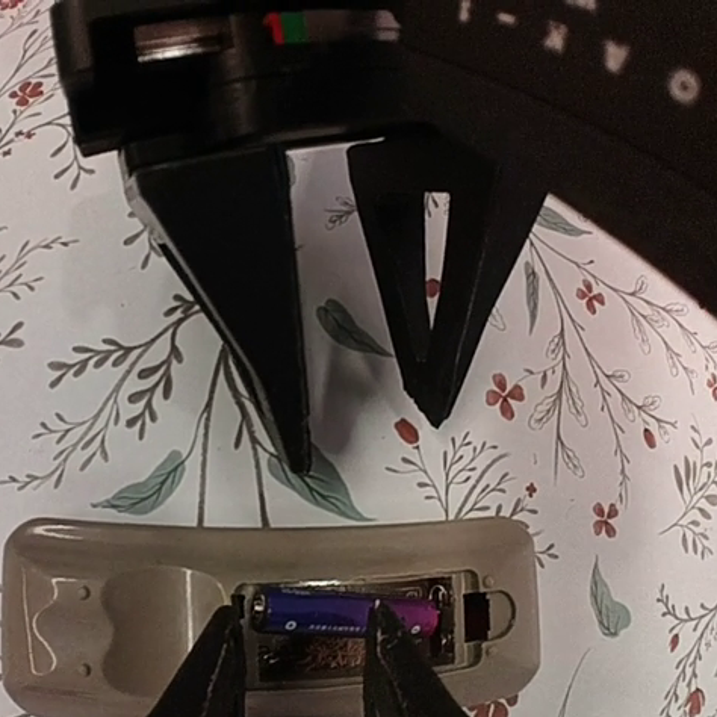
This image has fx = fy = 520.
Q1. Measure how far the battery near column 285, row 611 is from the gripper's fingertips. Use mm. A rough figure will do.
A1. 4 millimeters

